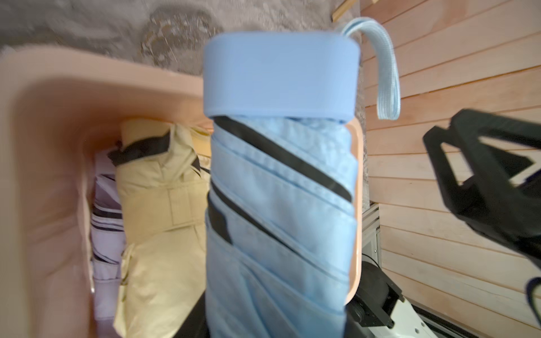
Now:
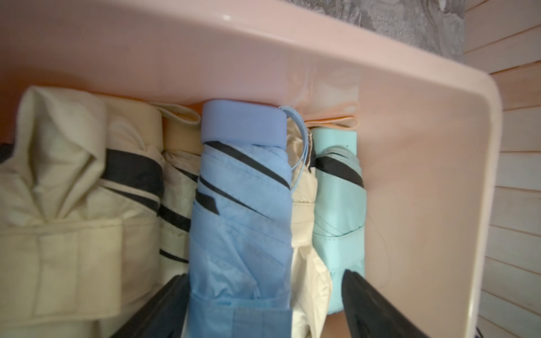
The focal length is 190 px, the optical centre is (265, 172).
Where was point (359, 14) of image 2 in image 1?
hidden
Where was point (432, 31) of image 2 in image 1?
hidden
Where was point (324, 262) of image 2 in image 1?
hidden
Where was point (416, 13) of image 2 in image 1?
hidden
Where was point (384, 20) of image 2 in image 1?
hidden
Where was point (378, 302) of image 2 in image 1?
on the gripper
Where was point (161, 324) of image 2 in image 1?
on the gripper
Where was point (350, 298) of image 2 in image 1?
on the gripper
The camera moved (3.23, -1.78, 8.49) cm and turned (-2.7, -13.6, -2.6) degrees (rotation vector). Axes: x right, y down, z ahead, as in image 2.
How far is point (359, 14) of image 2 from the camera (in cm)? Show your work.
Match in image 1: hidden, so can't triangulate
Depth: about 24.3 cm
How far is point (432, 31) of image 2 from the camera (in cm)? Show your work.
Match in image 1: hidden, so can't triangulate
Depth: about 30.4 cm
